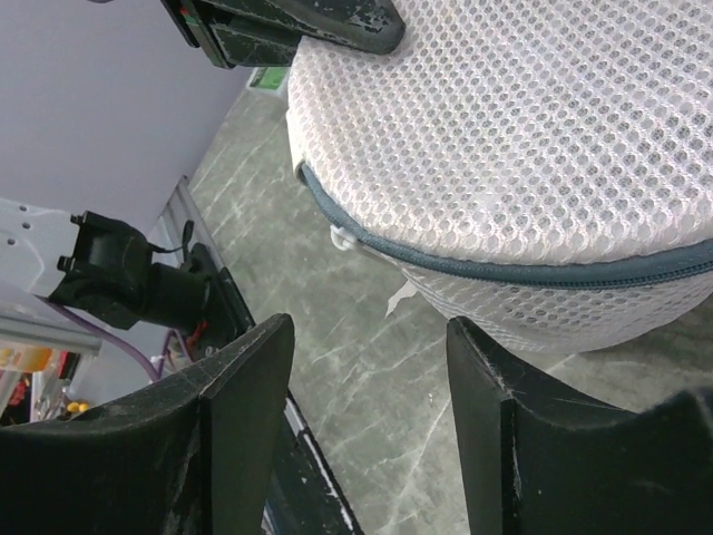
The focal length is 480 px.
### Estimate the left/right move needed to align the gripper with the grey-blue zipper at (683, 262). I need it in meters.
Approximately 0.067 m to the right.

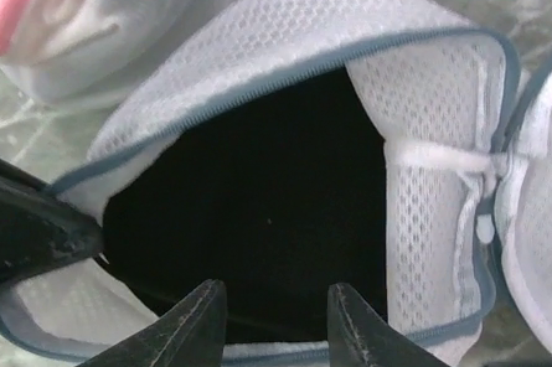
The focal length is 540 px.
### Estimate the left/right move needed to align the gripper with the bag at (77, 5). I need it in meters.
Approximately 0.086 m to the left.

